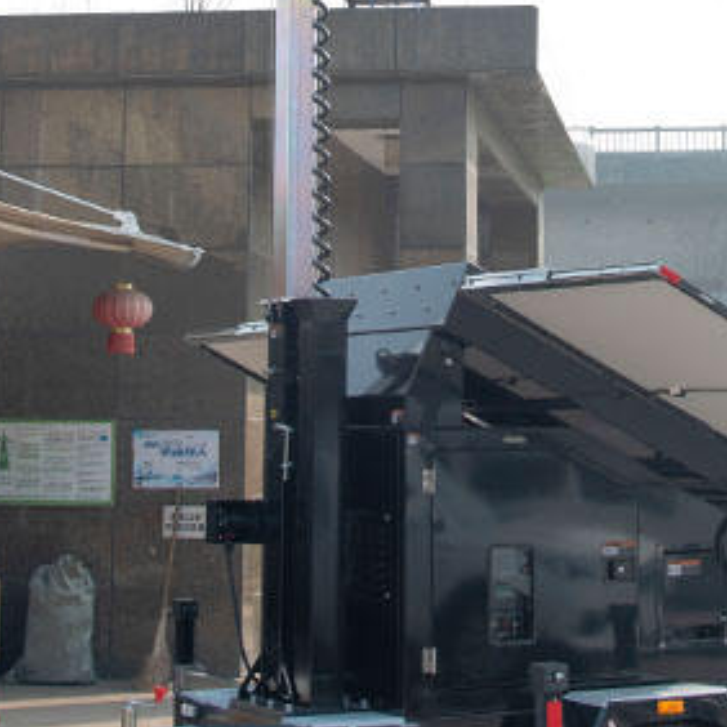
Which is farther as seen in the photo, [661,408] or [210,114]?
[210,114]

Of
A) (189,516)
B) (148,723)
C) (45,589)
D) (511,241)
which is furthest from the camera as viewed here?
(511,241)

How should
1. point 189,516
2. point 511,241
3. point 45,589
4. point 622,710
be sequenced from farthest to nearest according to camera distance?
point 511,241, point 45,589, point 189,516, point 622,710

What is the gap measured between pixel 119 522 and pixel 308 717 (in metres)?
7.34

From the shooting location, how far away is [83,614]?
550 inches

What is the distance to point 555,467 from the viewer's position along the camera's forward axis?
7.52m

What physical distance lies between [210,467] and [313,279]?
6.48 meters

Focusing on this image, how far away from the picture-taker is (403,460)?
7.19m

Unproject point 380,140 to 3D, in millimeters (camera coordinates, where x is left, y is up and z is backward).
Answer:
(-165, 2203, -16666)

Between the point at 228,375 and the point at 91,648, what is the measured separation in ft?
8.21

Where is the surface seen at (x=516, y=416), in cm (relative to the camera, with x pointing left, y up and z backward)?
(-72, -25, -793)

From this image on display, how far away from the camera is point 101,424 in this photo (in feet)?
47.3

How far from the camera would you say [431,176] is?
590 inches

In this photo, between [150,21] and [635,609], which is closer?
[635,609]

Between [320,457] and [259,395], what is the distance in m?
6.92

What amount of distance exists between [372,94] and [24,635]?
553 centimetres

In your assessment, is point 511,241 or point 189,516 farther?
point 511,241

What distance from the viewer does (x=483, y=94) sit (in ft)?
51.7

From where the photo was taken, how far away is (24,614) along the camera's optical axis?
1431cm

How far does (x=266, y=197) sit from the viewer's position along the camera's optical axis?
49.2ft

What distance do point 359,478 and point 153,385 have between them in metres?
7.05

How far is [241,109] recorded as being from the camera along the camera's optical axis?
47.8 feet

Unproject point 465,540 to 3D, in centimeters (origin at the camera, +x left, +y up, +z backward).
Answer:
(-44, -75, -730)
